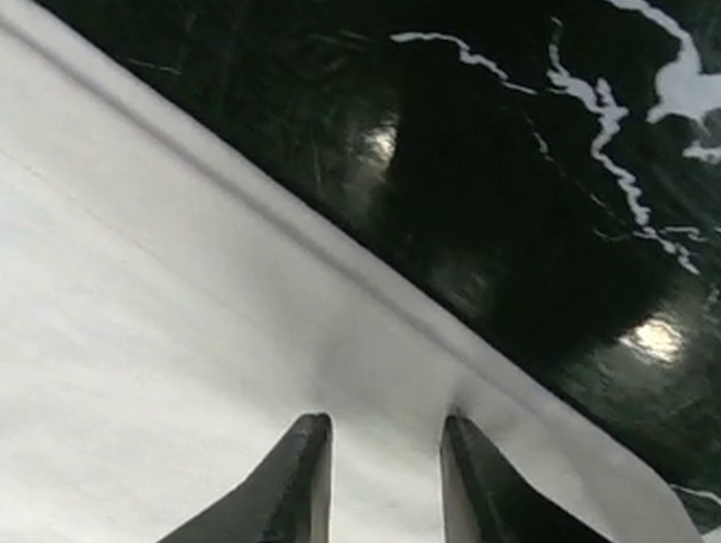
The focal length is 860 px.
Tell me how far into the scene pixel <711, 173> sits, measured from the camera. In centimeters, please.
Pixel <711, 173> sits about 11.2 cm away.

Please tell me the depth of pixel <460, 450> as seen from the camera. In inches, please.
About 4.9 in from the camera.

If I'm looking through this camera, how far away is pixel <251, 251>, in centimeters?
Pixel <251, 251> sits about 13.9 cm away.

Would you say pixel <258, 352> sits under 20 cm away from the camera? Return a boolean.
true

